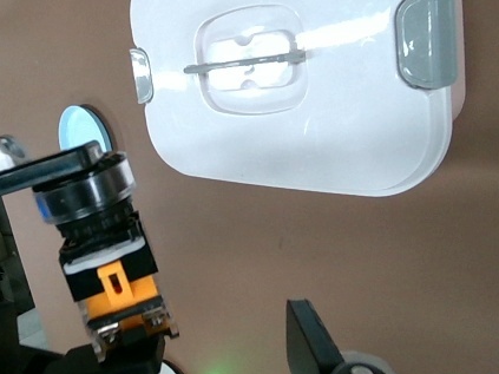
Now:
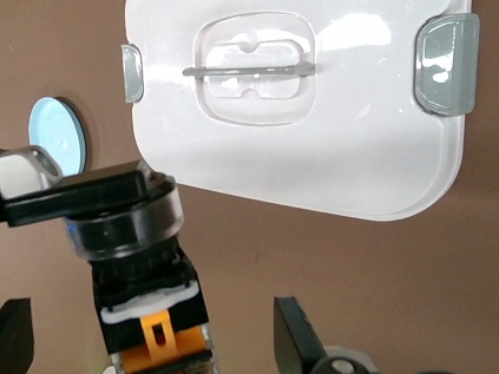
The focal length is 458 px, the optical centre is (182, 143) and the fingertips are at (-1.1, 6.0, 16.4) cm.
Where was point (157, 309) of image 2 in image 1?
[108, 260]
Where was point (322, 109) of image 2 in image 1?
[316, 93]
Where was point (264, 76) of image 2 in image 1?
[260, 66]
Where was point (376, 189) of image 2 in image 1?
[372, 165]
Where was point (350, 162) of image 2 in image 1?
[346, 141]
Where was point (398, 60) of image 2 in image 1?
[380, 40]
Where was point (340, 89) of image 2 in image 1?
[330, 72]
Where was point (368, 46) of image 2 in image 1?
[352, 29]
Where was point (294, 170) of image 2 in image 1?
[294, 154]
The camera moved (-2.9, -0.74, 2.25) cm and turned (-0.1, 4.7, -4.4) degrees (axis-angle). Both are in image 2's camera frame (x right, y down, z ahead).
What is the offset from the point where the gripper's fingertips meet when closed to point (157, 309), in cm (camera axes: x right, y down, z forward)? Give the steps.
Match in image 1: (108, 260)
Lens distortion: small
Corrected for the turn = (108, 260) rotated by (0.1, -4.7, 4.4) degrees = (60, 254)
Parallax in x = 60 - 157 = -97 px
Pixels from centre = 60 - 182 = -122 px
Depth = (focal length × move right - pixels from centre × move ahead) / parallax = (458 × (-2.9) - (-122) × 2.25) / (-97) = (-1328.2 - (-274.5)) / (-97) = -1053.7 / (-97) = 10.9 cm
Right of the camera = (x - centre x) × depth / focal length = (157 - 182) × 10.9 / 458 = -0.6 cm
Down from the camera = (y - centre y) × depth / focal length = (309 - 143) × 10.9 / 458 = 4.0 cm
From the fingertips = (right, down, depth) - fingertips = (-0.6, 4.0, 10.9) - (-1.1, 6.0, 16.4) = (0.5, -2.0, -5.5) cm
Between the fingers? no
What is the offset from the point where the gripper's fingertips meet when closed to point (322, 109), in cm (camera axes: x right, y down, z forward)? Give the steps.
Match in image 1: (316, 93)
Lens distortion: small
Corrected for the turn = (316, 93) rotated by (0.1, -4.7, 4.4) degrees = (280, 102)
Parallax in x = 280 - 322 = -42 px
Pixels from centre = 280 - 182 = 98 px
Depth = (focal length × move right - pixels from centre × move ahead) / parallax = (458 × (-2.9) - 98 × 2.25) / (-42) = (-1328.2 - 220.5) / (-42) = -1548.7 / (-42) = 36.9 cm
Right of the camera = (x - centre x) × depth / focal length = (322 - 182) × 36.9 / 458 = 11.3 cm
Down from the camera = (y - centre y) × depth / focal length = (109 - 143) × 36.9 / 458 = -2.7 cm
From the fingertips = (right, down, depth) - fingertips = (11.3, -2.7, 36.9) - (-1.1, 6.0, 16.4) = (12.4, -8.7, 20.5) cm
Between the fingers? no
